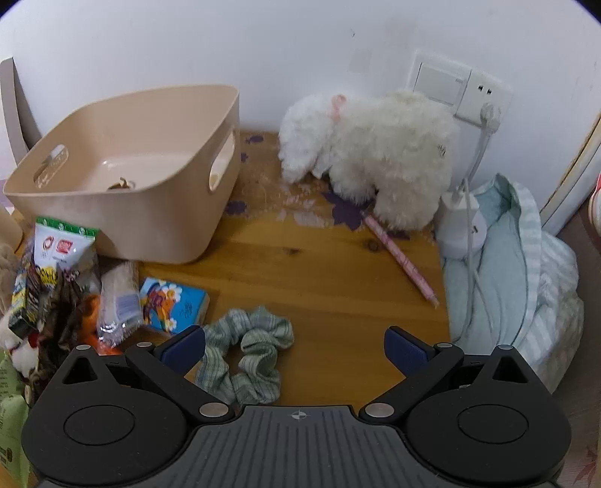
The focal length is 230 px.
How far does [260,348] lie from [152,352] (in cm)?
9.2

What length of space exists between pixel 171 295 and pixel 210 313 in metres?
0.038

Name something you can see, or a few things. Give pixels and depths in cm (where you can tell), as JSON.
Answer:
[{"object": "green striped scrunchie", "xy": [248, 353]}, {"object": "blue box", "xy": [173, 304], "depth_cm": 17.4}, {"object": "white plush toy", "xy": [376, 157]}]

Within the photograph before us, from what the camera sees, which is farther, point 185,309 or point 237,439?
point 185,309

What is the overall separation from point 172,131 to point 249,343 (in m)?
0.299

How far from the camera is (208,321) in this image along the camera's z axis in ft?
0.601

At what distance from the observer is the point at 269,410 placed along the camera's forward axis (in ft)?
0.174

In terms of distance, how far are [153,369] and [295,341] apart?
130 mm

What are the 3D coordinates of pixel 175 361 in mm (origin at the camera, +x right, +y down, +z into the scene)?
(-56, 47, 85)

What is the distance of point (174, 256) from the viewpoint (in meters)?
0.193

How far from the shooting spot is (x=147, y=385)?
60mm

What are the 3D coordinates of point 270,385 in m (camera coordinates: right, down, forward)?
(-0.021, 0.094, 0.148)

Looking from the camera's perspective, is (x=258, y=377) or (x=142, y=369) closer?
(x=142, y=369)

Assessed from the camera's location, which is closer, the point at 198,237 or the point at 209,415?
the point at 209,415

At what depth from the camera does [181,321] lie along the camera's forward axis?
167 millimetres

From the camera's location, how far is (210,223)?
0.202 metres

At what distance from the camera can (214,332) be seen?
0.162m

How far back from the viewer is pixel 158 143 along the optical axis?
26.8 centimetres
